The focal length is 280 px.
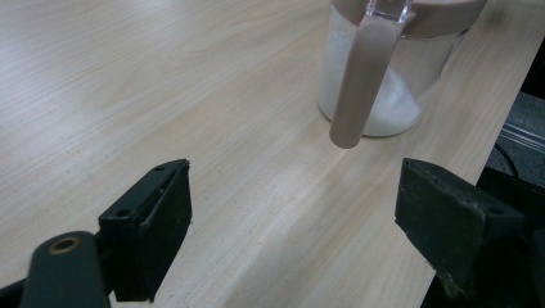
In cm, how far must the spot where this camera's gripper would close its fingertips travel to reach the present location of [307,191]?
6.1

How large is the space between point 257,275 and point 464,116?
19.5cm

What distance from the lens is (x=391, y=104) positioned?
173 millimetres

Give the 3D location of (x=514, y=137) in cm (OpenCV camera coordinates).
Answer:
(92.0, -6.2, 105.1)

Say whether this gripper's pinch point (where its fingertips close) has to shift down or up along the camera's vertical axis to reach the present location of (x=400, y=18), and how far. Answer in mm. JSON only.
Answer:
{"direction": "up", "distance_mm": 66}

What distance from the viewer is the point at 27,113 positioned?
8.24 inches

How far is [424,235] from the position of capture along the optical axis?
8.4cm

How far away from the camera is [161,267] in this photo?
7.5 centimetres

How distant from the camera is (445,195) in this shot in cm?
7.5

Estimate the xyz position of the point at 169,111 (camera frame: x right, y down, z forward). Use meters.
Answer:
(-0.079, -0.033, 0.213)

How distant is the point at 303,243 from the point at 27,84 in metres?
0.259

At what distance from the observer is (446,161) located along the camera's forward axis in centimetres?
18.7

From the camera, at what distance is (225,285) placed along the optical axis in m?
0.137

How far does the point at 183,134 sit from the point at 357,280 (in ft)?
0.475

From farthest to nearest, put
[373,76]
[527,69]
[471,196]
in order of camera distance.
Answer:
[527,69] → [373,76] → [471,196]

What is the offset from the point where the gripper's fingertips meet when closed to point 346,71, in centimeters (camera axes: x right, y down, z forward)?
(2.6, -4.7, 1.9)

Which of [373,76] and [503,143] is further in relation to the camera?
[503,143]

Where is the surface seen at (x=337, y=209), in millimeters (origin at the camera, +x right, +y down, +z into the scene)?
(38, 33, 164)

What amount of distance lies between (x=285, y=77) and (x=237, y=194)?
12.0 centimetres

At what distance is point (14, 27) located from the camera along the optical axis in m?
0.288

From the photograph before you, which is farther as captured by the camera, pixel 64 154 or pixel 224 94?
pixel 224 94

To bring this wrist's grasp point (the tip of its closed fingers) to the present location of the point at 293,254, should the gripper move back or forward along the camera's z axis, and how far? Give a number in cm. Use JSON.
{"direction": "forward", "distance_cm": 3.3}

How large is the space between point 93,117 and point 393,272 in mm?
226

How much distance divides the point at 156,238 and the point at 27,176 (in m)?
0.162

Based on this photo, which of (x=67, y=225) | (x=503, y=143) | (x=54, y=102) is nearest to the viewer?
(x=67, y=225)

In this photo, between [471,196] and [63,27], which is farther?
[63,27]

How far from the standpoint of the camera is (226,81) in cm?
23.7
